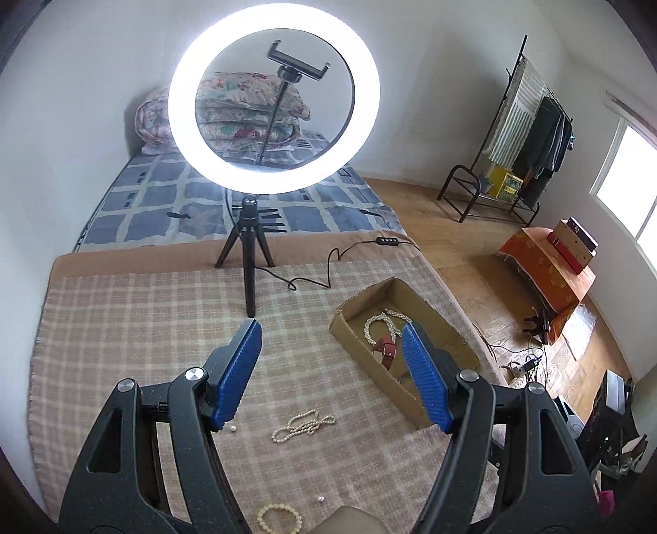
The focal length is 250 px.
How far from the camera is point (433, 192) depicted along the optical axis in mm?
2092

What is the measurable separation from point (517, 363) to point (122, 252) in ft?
4.975

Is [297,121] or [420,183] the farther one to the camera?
[420,183]

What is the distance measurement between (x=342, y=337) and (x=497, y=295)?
1.258 m

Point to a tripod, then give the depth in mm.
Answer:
(251, 262), 406 mm

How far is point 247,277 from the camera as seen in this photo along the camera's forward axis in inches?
16.30

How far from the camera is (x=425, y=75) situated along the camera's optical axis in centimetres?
135.0

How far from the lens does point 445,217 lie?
1769mm

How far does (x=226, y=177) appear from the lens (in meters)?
0.299

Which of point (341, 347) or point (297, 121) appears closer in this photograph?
point (341, 347)

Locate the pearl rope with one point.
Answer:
(382, 325)

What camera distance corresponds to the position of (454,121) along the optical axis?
1689 millimetres

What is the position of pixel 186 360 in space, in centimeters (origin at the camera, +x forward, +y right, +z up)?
(33.0, -22.5, -15.9)

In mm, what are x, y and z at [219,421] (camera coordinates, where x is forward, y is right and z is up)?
(63, -35, -51)

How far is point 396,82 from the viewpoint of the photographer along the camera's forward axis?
1.364 meters

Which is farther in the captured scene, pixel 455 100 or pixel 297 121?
pixel 455 100

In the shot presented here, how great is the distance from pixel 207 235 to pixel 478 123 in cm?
232.0

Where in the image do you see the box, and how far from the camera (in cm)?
[441, 334], 45.2 cm

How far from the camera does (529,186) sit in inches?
72.57

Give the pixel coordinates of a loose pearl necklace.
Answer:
[302,427]

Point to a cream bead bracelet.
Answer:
(279,518)

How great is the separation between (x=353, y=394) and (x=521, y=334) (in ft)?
4.003
